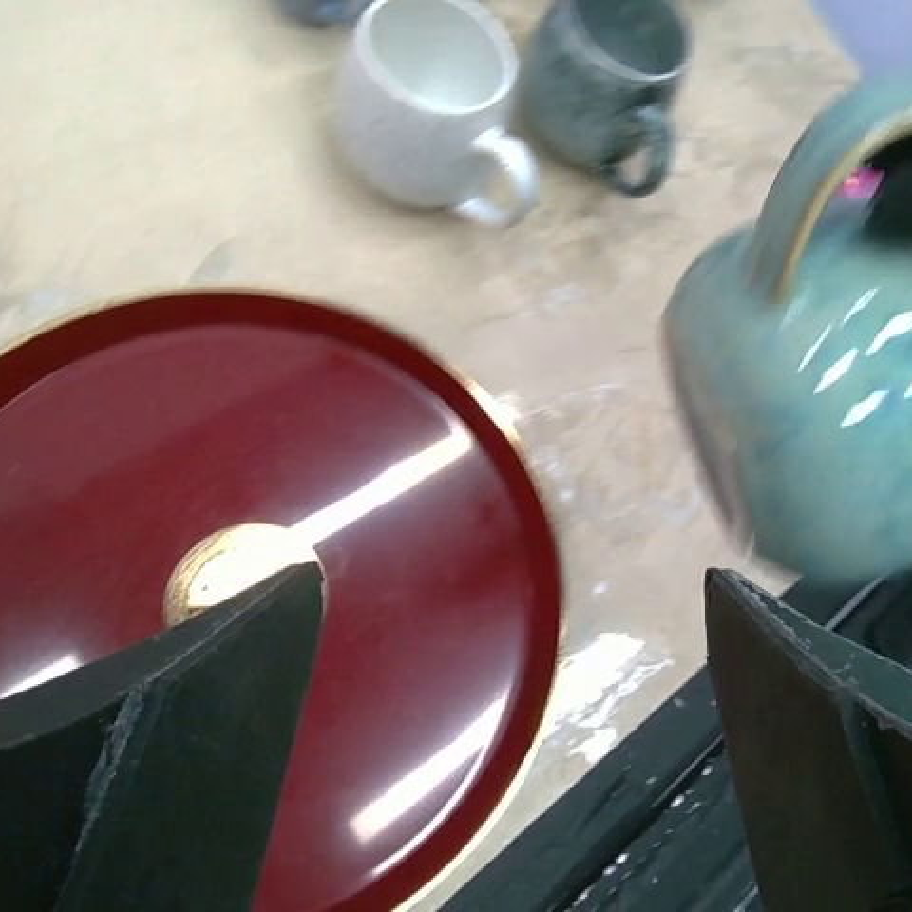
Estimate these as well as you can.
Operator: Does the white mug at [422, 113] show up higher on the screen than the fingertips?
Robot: Yes.
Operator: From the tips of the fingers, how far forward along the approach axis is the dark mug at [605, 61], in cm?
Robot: 35.1 centimetres.
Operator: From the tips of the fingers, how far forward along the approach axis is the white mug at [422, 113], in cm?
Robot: 28.4 centimetres.
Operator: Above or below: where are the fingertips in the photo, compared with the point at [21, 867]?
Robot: The fingertips appear above the point at [21, 867] in the photo.
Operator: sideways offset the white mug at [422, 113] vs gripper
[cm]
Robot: Roughly 5.2 centimetres left for the white mug at [422, 113].
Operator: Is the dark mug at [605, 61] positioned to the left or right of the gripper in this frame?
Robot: Easy: right.
